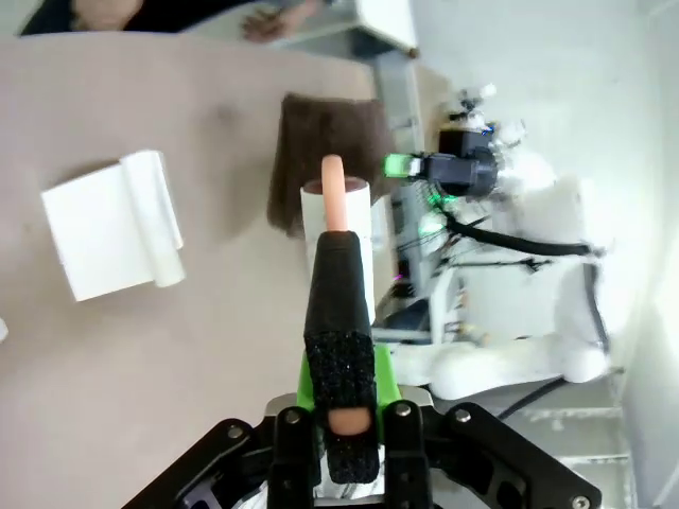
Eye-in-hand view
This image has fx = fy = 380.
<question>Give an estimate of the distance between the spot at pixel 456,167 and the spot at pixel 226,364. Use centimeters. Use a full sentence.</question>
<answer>Taking depth into account, the spot at pixel 456,167 and the spot at pixel 226,364 are 38cm apart.</answer>
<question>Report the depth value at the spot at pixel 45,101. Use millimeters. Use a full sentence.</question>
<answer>The spot at pixel 45,101 has a depth from the camera of 235mm.</answer>
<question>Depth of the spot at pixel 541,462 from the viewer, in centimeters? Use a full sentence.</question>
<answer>Looking through the camera, the spot at pixel 541,462 is about 8cm away.</answer>
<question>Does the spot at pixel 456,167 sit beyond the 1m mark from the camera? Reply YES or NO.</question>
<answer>NO</answer>
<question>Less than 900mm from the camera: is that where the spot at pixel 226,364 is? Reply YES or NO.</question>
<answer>YES</answer>
